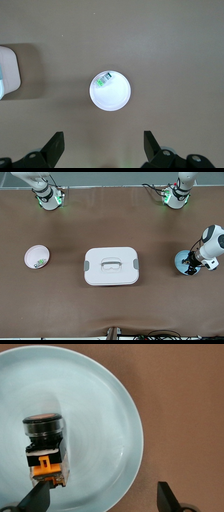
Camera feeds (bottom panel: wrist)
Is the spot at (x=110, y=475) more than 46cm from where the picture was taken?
No.
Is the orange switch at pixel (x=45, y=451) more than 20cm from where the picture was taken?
No.
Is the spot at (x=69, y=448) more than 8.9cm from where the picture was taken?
Yes.
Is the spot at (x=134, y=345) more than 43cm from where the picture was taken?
No.
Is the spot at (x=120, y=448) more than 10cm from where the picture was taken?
Yes.
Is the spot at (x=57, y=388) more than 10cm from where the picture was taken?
Yes.
